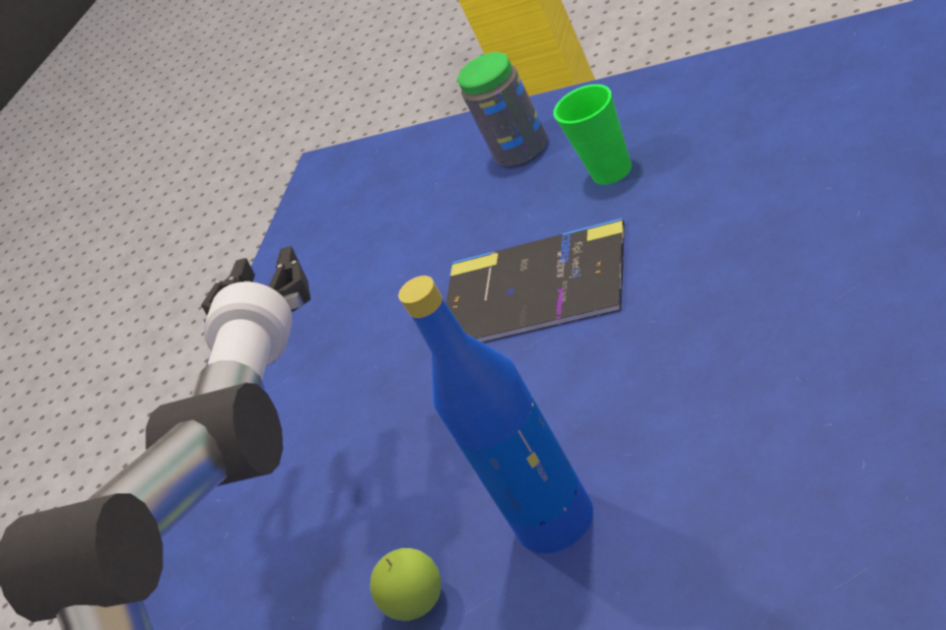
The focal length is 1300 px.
The distance separating the jar seen at [502, 109] and the cup seen at [594, 132] is roughly 0.15 meters.
The estimated depth of the jar seen at [502, 109] from the camera is 1.59 meters.
Relative to the camera, the cup seen at [594, 132] sits at a depth of 1.49 meters.
As the crow flies, the bottle seen at [500, 428] to point [621, 270] is 0.40 meters.
The bottle seen at [500, 428] appears at a camera distance of 1.07 meters.
